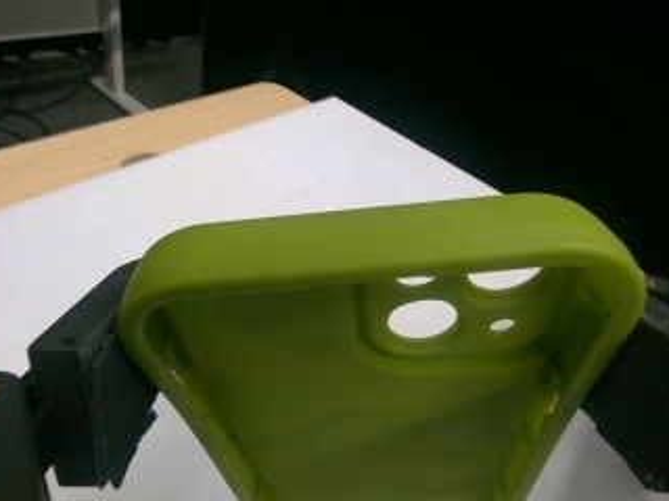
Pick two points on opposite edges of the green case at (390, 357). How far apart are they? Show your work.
Actual span ~ 7.6 cm
Edges: (154, 381), (626, 335)
Apparent span = sqrt((626 - 154)**2 + (381 - 335)**2) = 474 px
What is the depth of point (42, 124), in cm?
150.0
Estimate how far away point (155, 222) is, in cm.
32.4
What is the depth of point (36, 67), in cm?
173.4
